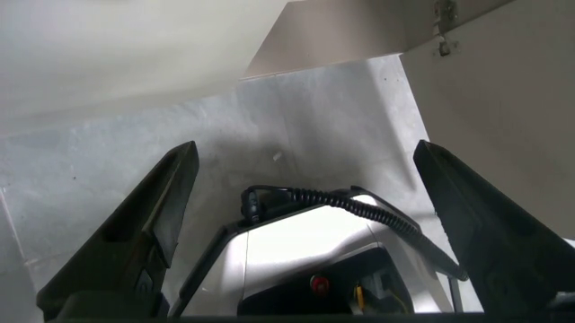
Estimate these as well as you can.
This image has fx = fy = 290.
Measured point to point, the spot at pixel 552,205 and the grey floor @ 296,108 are 52 cm apart.
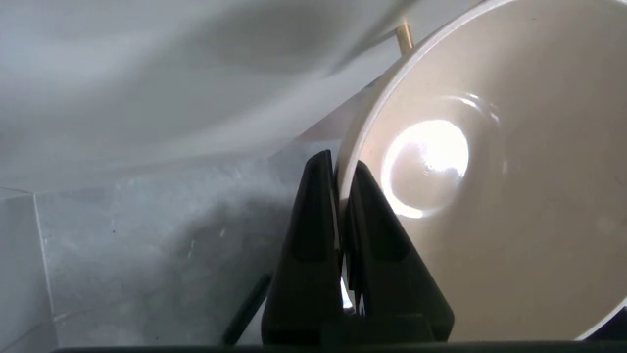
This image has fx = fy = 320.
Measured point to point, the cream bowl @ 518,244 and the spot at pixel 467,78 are 9 cm apart.
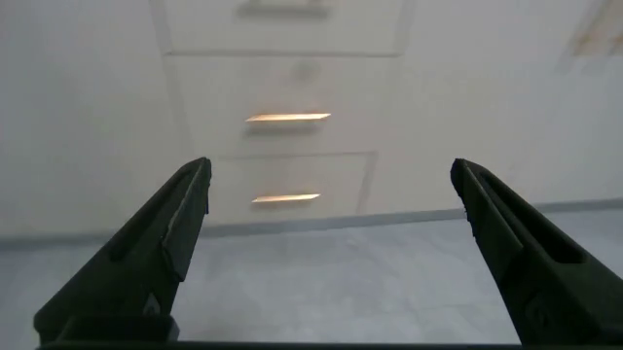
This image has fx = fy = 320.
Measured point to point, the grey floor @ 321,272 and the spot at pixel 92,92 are 64 cm apart.
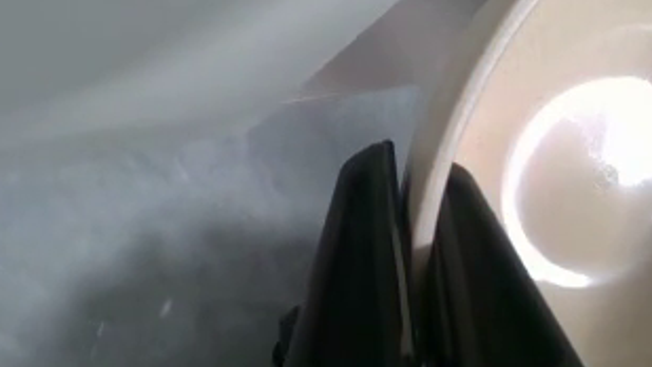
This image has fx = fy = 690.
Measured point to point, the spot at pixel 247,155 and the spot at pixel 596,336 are 62 cm apart.
